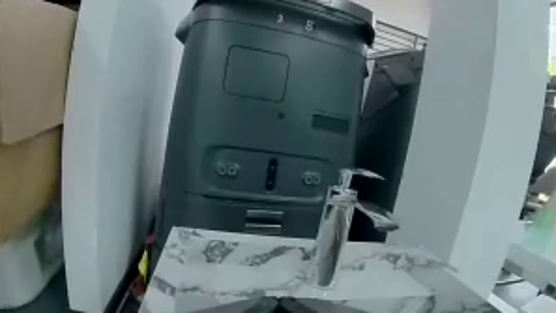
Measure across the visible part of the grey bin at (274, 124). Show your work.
Actual span ≈ 51.9 cm
Opposite edges: (172, 106), (358, 127)
Span in the image = √((358 - 172)² + (127 - 106)²) = 187 px
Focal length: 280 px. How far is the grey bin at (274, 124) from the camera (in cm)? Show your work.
Distance from the camera = focal length · actual span / span in the image = 280 · 51.9 / 187 = 77.7 cm
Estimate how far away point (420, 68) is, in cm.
91.8
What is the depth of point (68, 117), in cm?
54.9
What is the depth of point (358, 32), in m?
0.750
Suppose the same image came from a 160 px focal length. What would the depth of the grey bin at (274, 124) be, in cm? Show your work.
Distance from the camera = focal length · actual span / span in the image = 160 · 51.9 / 187 = 44.4 cm
